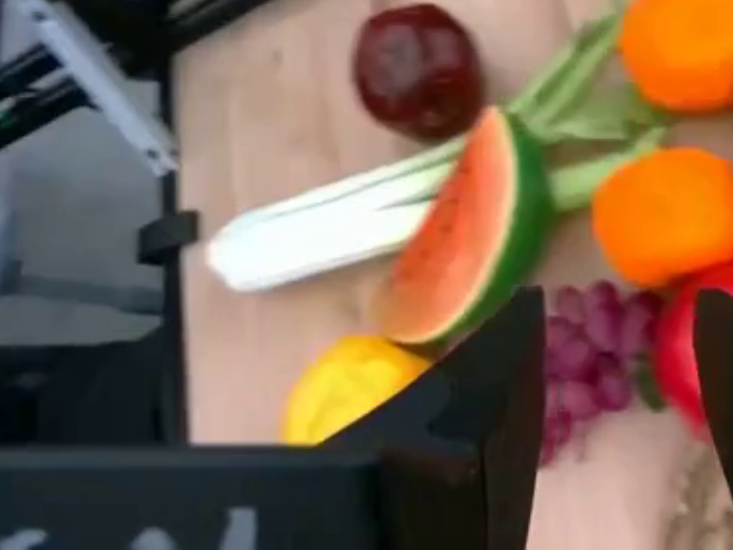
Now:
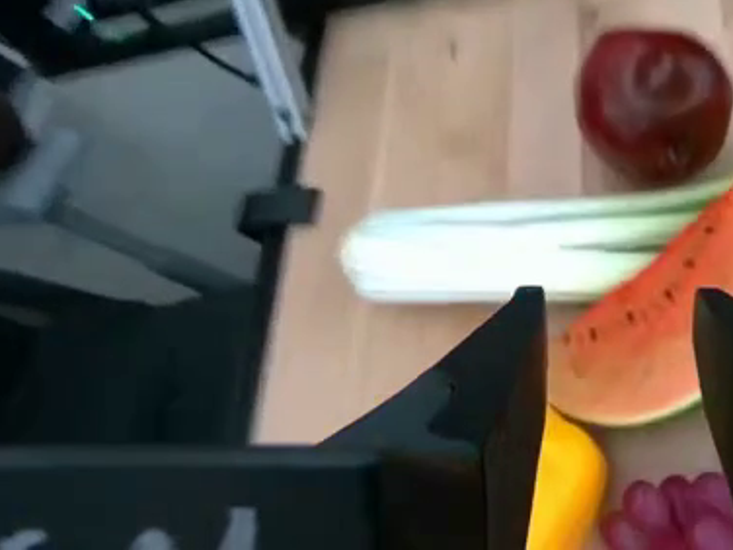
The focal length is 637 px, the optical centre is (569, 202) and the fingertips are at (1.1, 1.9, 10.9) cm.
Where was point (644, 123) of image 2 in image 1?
[403, 96]
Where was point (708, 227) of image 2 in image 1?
[464, 168]
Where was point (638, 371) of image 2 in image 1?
[433, 294]
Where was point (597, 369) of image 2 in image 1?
[408, 302]
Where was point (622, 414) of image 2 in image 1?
[426, 330]
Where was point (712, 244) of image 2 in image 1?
[468, 182]
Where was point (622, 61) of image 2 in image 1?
[377, 46]
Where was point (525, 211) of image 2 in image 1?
[340, 189]
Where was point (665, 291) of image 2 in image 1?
[444, 227]
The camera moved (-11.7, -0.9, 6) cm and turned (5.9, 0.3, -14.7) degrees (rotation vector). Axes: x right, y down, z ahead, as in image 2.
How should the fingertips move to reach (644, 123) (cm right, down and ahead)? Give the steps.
Same point in image 1: (403, 96)
Lens distortion: small
Corrected for the turn = (403, 96) rotated by (-5.9, -0.3, 14.7) degrees = (426, 123)
Parallax in x = 426 − 644 = -218 px
Pixels from centre = 426 − 569 = -143 px
Depth = (focal length × move right − pixels from centre × move ahead) ÷ parallax = (637 × (-11.7) − (-143) × 6) ÷ (-218) = (-7452.9 − (-858)) ÷ (-218) = -6594.9 ÷ (-218) = 30.3 cm
Right of the camera = (x − centre x) × depth ÷ focal length = (644 − 569) × 30.3 ÷ 637 = 3.6 cm
Down from the camera = (y − centre y) × depth ÷ focal length = (123 − 202) × 30.3 ÷ 637 = -3.8 cm
From the fingertips = (right, down, depth) − fingertips = (3.6, -3.8, 30.3) − (1.1, 1.9, 10.9) = (2.5, -5.7, 19.4) cm
Between the fingers? no
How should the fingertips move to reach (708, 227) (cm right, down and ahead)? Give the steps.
Same point in image 1: (464, 168)
Lens distortion: small
Corrected for the turn = (464, 168) rotated by (-5.9, -0.3, 14.7) degrees = (465, 207)
Parallax in x = 465 − 708 = -243 px
Pixels from centre = 465 − 569 = -104 px
Depth = (focal length × move right − pixels from centre × move ahead) ÷ parallax = (637 × (-11.7) − (-104) × 6) ÷ (-243) = (-7452.9 − (-624)) ÷ (-243) = -6828.9 ÷ (-243) = 28.1 cm
Right of the camera = (x − centre x) × depth ÷ focal length = (708 − 569) × 28.1 ÷ 637 = 6.1 cm
Down from the camera = (y − centre y) × depth ÷ focal length = (227 − 202) × 28.1 ÷ 637 = 1.1 cm
From the fingertips = (right, down, depth) − fingertips = (6.1, 1.1, 28.1) − (1.1, 1.9, 10.9) = (5.0, -0.8, 17.2) cm
Between the fingers? no
